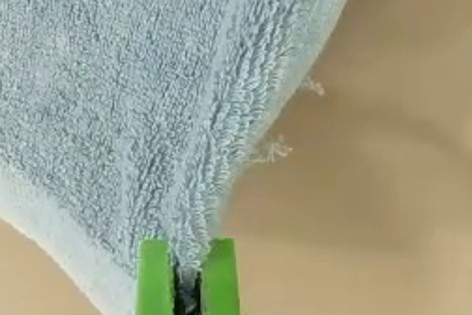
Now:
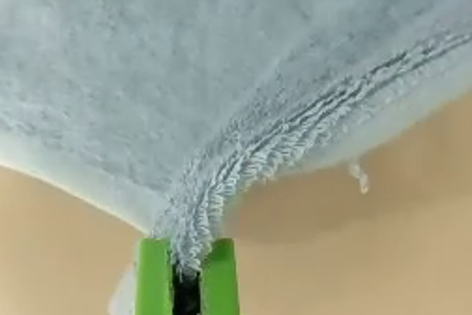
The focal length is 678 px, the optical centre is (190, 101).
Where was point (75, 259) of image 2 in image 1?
out of view
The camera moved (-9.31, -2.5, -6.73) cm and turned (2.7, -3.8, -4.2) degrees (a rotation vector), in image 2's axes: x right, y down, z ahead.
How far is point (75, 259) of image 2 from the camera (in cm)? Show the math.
Same point in image 1: out of view, so can't triangulate
Depth: about 34.2 cm
